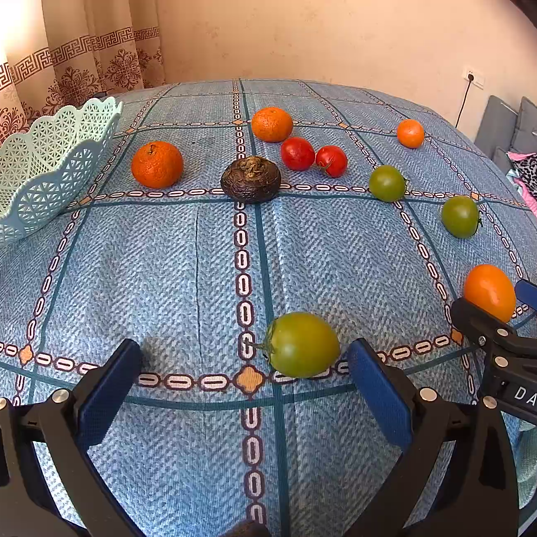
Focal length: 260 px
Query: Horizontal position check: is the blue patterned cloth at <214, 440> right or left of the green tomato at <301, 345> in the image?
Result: left
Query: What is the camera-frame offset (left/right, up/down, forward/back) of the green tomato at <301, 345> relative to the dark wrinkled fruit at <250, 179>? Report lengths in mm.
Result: right 17 millimetres / down 86 millimetres / back 65 millimetres
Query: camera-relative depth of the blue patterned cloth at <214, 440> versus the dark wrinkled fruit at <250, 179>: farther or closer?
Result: closer
